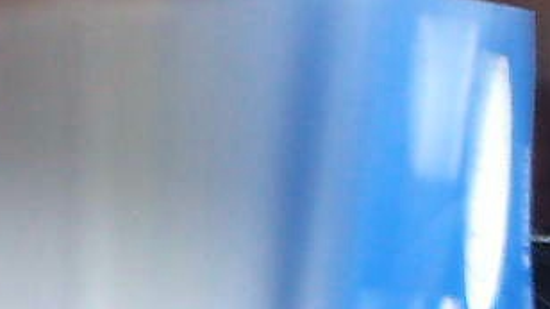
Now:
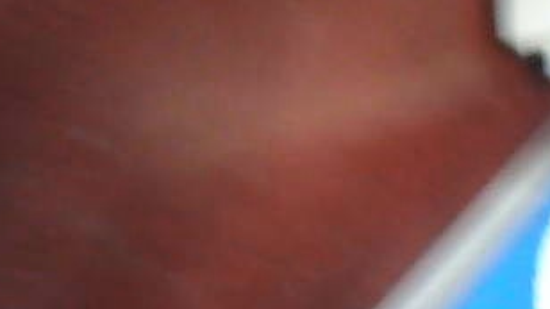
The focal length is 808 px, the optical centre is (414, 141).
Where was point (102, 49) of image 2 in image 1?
out of view
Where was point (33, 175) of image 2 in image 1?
out of view
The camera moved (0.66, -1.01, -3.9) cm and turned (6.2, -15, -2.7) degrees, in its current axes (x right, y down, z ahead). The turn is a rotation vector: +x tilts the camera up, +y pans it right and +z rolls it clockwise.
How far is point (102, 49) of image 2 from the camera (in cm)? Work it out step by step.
In image 1: out of view, so can't triangulate
Estimated depth: about 15.5 cm
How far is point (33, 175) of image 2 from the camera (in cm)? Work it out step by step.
In image 1: out of view, so can't triangulate
Estimated depth: about 14.4 cm
